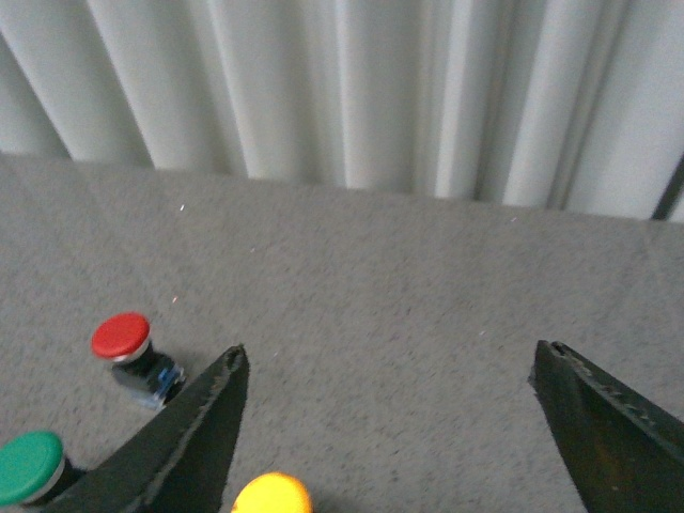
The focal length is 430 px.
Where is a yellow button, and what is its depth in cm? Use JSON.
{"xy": [276, 492], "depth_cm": 20.5}
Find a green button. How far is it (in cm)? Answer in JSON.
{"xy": [29, 460], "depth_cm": 22.1}
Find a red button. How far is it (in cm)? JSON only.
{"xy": [122, 333], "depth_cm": 28.2}
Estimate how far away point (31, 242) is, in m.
0.506
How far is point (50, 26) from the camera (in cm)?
49.8
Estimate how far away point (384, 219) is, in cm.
49.4
